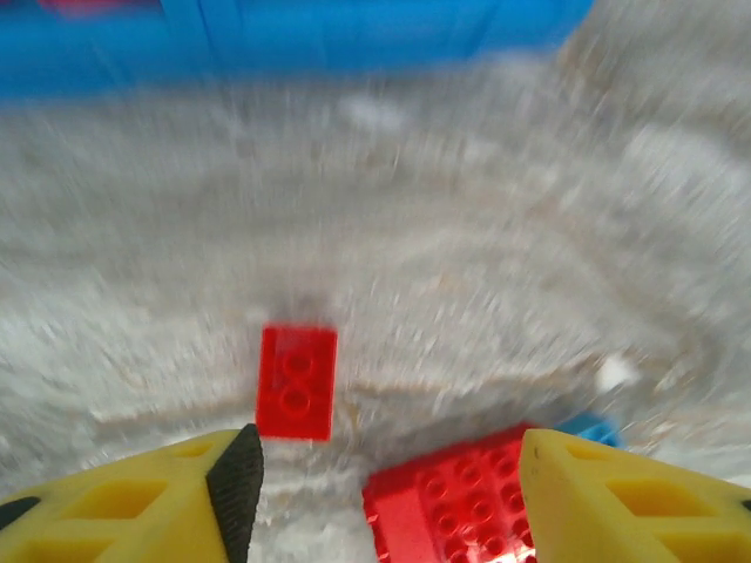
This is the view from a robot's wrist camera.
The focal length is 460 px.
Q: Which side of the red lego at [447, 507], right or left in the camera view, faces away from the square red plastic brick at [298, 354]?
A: right
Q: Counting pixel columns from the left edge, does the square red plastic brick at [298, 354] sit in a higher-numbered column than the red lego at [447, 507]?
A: no
